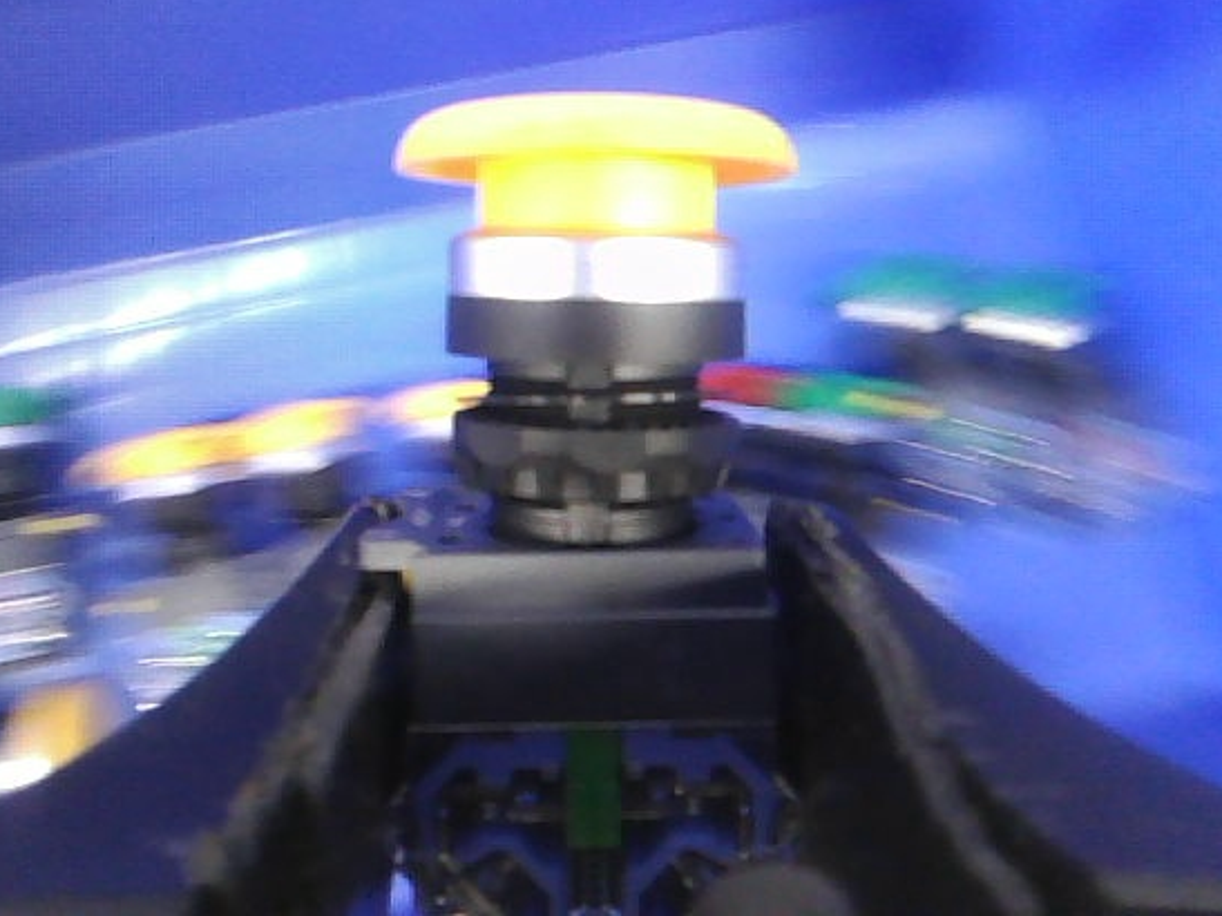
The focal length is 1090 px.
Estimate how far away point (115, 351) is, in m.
0.350
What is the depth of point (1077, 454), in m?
0.328
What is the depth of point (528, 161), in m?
0.096
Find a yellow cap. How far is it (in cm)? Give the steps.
Location: (557, 161)
Edge pixels: (396, 163), (796, 163)
Apparent span = 796 - 396 = 400 px
Real span ≈ 3.6 cm
Distance from the camera = focal length × real span / apparent span = 1090 × 3.6 / 400 = 9.8 cm
